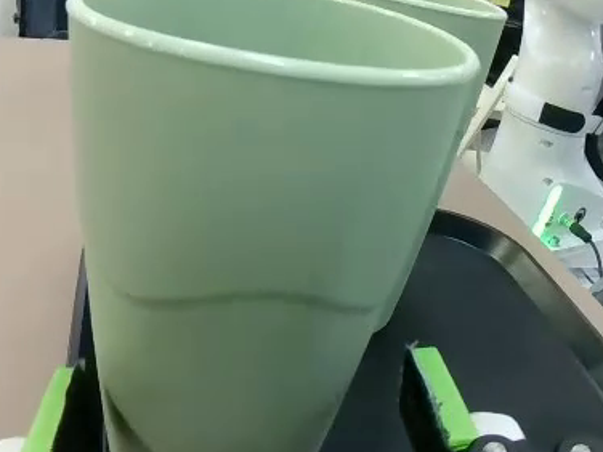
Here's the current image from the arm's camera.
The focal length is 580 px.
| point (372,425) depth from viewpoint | 228 mm. |
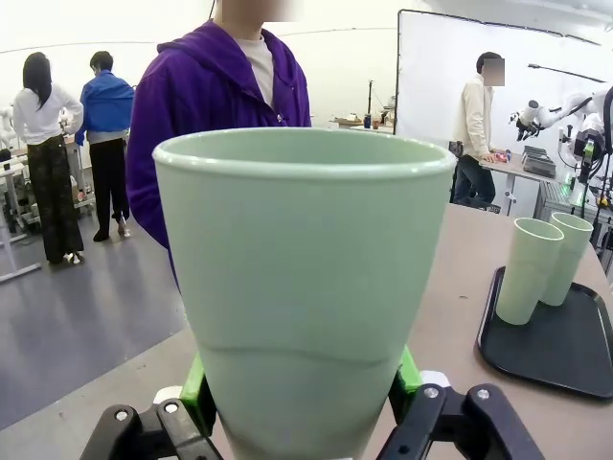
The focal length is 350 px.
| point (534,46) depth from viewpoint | 2552 mm. |
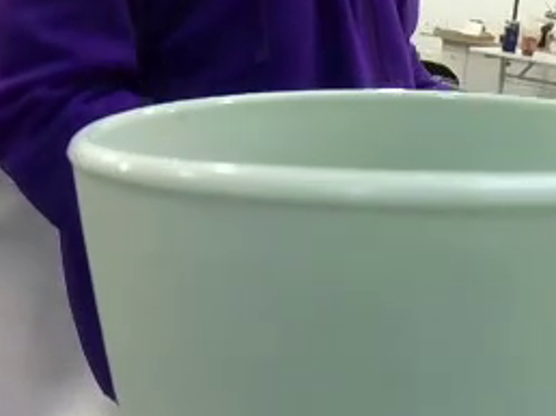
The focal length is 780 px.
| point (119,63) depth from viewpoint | 548 mm. |
